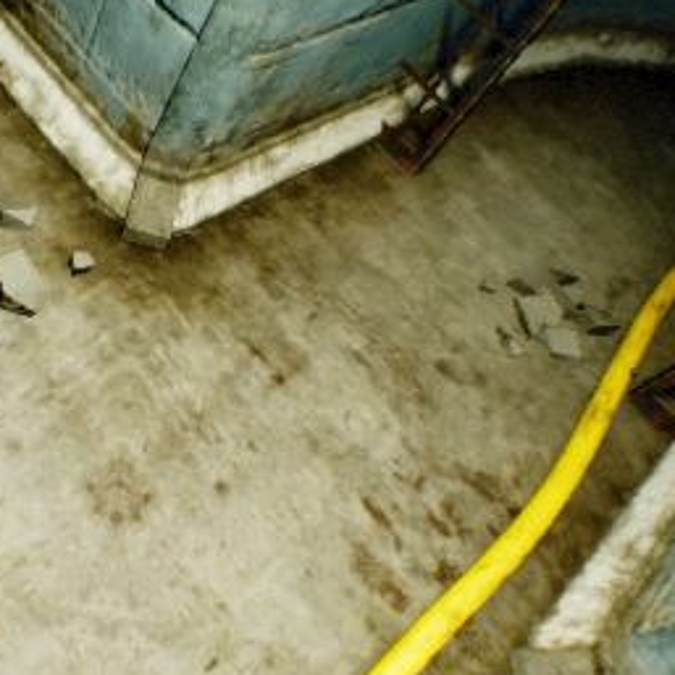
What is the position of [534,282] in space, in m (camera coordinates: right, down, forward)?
(0.68, -0.20, 3.27)

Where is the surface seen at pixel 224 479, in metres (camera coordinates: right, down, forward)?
(-0.31, 0.38, 2.20)

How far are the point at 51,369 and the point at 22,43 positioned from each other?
1.09 metres

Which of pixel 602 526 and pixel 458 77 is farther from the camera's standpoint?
pixel 458 77

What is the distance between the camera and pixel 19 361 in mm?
2064

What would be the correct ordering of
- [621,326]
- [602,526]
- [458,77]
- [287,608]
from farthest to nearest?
1. [458,77]
2. [621,326]
3. [602,526]
4. [287,608]

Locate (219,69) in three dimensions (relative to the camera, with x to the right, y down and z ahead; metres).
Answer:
(-0.32, -0.70, 2.18)

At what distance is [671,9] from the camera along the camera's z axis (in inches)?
182

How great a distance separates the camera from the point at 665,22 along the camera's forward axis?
4725 millimetres

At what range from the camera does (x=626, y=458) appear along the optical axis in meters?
3.06

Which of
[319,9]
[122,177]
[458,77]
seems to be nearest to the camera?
[319,9]

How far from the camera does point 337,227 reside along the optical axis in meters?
2.97

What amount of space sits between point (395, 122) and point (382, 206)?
17.5 inches

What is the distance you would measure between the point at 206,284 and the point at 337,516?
78 centimetres

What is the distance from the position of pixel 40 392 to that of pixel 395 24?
164cm

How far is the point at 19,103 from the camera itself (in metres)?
2.48

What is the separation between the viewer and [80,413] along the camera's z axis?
2078 millimetres

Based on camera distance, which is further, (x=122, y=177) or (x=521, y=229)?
(x=521, y=229)

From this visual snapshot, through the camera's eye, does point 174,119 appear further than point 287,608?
Yes

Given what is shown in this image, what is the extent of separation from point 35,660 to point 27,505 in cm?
35

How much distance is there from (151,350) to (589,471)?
1513 mm

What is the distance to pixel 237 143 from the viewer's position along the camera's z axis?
2.58 m

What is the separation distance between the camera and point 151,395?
222 centimetres
